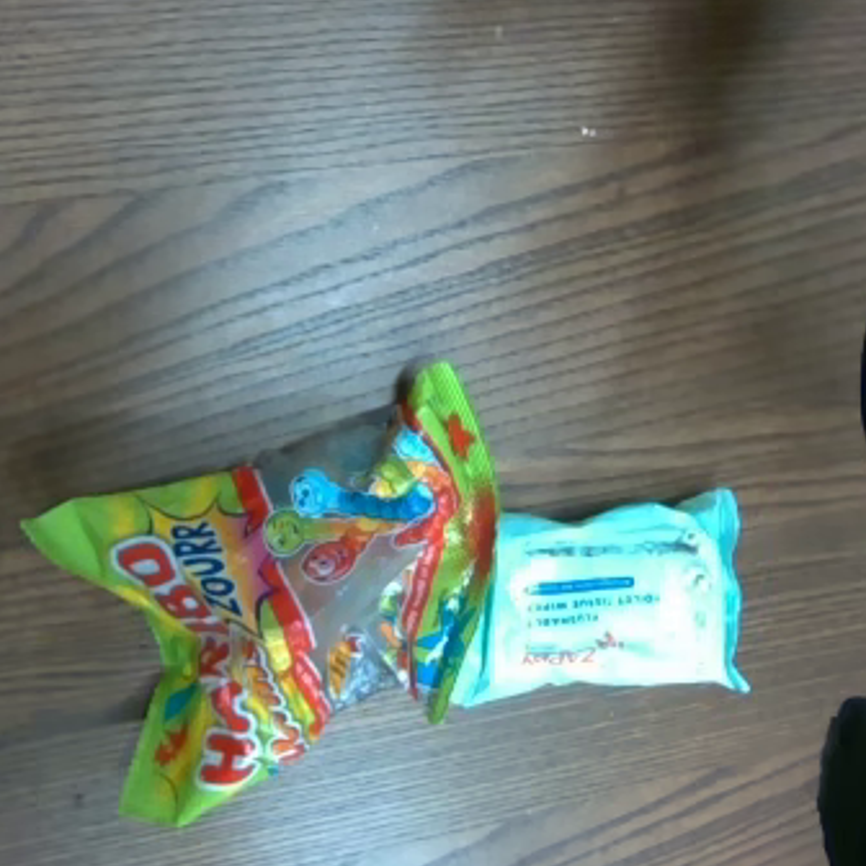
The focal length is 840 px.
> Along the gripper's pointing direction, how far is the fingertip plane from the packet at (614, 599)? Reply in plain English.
Looking down the gripper's axis, the fingertips are behind the packet at (614, 599) by 20.3cm.
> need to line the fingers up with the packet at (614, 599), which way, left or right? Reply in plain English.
Compared with the jaws, the packet at (614, 599) is off to the right.
